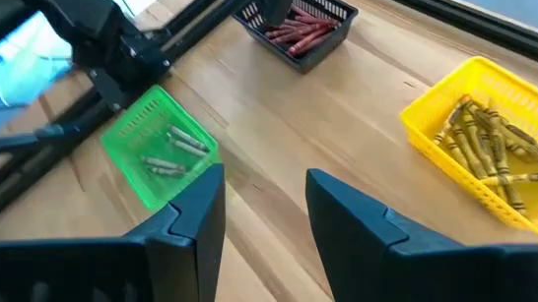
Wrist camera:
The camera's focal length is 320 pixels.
sideways offset of the black bin @ (x=328, y=8) from fingertips: Right by 11 centimetres
axial distance tip to the yellow bin @ (x=481, y=80): 25 centimetres
Up/down to aim the gripper at the black bin @ (x=328, y=8) (camera frame): Up
